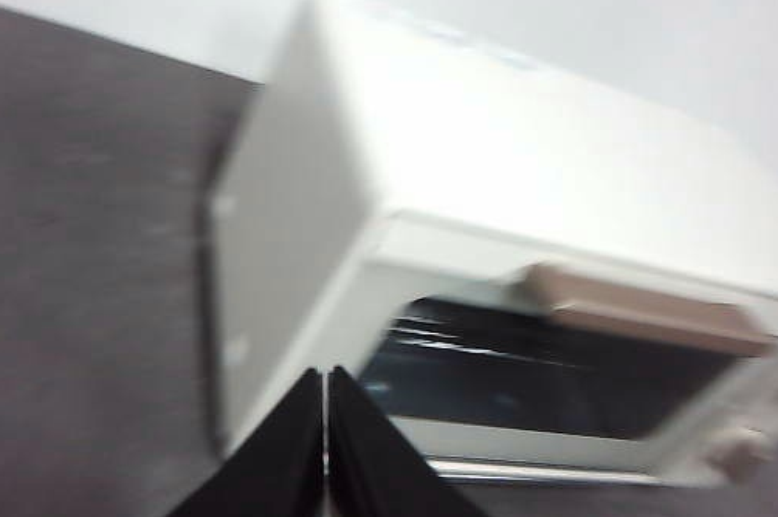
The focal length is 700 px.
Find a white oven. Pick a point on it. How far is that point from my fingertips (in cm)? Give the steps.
Where the fingertips would meet: pixel (332, 386), depth ~ 12.3 cm
White oven: pixel (550, 267), depth ~ 30.4 cm
Forward = object depth - fingertip depth = 30.4 - 12.3 = 18.1 cm
Right of the fingertips ~ 9.6 cm
Down from the fingertips ~ -0.8 cm
Straight-line distance = sqrt(forward**2 + right**2 + down**2) = sqrt(18.1**2 + 9.6**2 + (-0.8)**2) = 20.5 cm
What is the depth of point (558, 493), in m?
0.479
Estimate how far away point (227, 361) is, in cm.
39.6
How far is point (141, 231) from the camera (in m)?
0.505
